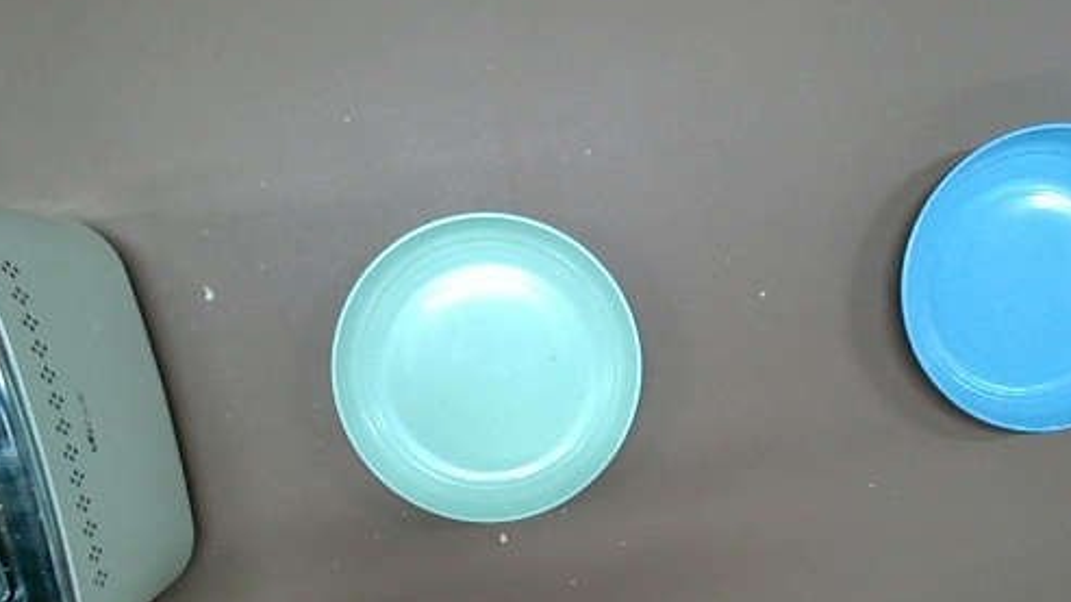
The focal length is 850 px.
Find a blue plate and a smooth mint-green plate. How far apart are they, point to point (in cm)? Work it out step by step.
Blue plate: at (1050, 266), depth ≈ 55.2 cm
Smooth mint-green plate: at (485, 342), depth ≈ 55.5 cm
Offset in the image plane ≈ 37.7 cm
Depth offset = 55.5 − 55.2 = 0.3 cm
Straight-line distance = √(offset in the image plane² + depth offset²) = √(37.7² + 0.3²) = 37.7 cm
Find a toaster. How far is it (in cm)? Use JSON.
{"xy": [16, 307], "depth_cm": 39.9}
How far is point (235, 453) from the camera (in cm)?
56.6
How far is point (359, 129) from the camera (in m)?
0.54
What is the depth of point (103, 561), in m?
0.43
